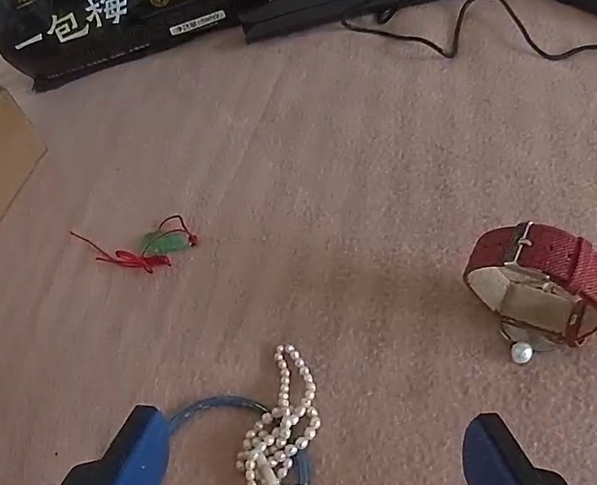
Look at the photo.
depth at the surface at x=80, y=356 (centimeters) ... 24.5
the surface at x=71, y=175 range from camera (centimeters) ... 33.6
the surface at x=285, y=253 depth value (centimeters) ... 25.2
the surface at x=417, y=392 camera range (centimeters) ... 19.7
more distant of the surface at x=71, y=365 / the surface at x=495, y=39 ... surface at x=495, y=39
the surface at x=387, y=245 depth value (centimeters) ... 24.2
